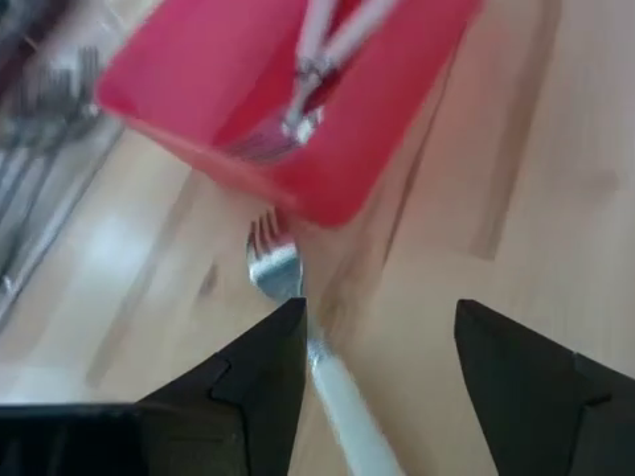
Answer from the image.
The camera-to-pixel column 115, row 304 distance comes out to two hundred thirty-two millimetres.
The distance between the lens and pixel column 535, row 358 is seventy millimetres.
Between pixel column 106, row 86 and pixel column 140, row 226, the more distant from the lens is pixel column 140, row 226.
